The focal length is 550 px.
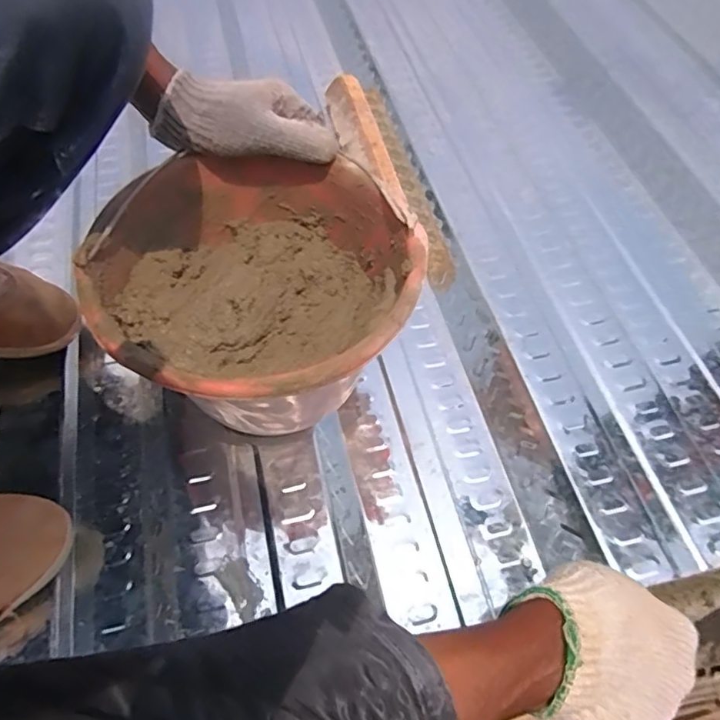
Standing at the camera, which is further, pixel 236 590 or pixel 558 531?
pixel 558 531

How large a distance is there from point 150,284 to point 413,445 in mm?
282

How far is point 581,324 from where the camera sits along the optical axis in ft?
1.896

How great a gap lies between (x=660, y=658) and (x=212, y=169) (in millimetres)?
479

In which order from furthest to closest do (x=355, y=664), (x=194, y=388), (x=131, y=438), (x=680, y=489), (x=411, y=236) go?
(x=131, y=438) → (x=680, y=489) → (x=411, y=236) → (x=194, y=388) → (x=355, y=664)

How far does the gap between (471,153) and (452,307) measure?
0.795ft

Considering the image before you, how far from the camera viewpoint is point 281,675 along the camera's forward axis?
242mm

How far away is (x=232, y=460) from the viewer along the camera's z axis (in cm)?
48.4

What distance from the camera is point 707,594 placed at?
1.571 ft

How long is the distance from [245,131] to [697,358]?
523 mm

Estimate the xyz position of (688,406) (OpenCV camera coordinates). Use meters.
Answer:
(0.339, 0.048, 0.574)

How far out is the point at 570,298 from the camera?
23.41 inches

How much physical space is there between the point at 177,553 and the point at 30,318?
0.290m

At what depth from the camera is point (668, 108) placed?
2.514 ft

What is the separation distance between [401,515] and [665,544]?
8.63 inches

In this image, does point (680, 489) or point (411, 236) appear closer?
point (411, 236)

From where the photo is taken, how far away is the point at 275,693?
23.3 centimetres

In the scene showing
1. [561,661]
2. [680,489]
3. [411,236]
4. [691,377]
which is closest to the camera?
[561,661]

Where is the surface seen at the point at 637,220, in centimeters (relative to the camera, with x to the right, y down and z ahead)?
(36.7, -18.5, 73.8)

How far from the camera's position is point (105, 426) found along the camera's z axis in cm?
54.7

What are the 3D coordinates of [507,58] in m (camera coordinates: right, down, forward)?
(0.262, -0.535, 0.992)

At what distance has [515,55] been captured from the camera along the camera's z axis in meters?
0.983

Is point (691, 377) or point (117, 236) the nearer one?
point (117, 236)
